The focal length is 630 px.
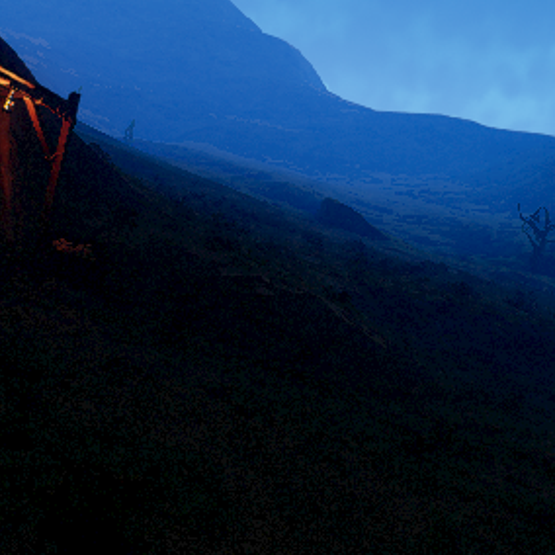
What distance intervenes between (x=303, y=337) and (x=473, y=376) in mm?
9787

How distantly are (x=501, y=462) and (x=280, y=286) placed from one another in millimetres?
6421

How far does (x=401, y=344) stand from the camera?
2325 cm

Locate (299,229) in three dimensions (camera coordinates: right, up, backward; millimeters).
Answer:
(1255, 3563, -45586)

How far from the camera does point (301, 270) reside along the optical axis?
23769 millimetres

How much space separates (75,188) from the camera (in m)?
18.1

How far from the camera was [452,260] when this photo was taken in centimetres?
6022

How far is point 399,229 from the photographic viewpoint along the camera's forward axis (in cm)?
7260

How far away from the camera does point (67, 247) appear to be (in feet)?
46.5

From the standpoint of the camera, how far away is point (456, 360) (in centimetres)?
2458

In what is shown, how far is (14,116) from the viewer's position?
52.9ft

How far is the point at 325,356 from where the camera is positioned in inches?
619

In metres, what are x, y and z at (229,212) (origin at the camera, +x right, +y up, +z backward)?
(-3.34, 4.41, -41.26)

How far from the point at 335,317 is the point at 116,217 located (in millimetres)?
6753

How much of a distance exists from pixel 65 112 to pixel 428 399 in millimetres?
11349

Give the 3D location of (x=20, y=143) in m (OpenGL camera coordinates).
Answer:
(-7.05, 3.68, -15.91)

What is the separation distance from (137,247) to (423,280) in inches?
718
